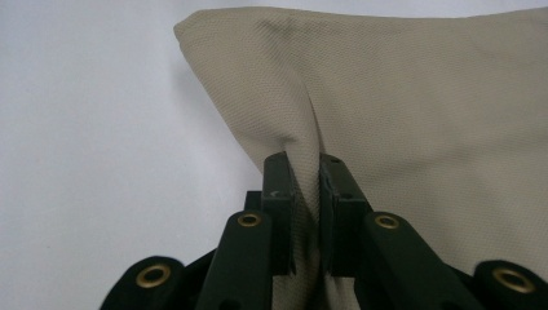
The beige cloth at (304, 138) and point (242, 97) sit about 1 in from each other.
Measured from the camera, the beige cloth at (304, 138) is 4 in away.
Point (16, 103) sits 5 in from the camera.
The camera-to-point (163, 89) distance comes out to 5 in.
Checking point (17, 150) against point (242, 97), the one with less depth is point (242, 97).
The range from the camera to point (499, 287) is 2 in.
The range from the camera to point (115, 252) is 4 in.
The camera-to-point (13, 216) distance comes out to 4 in.
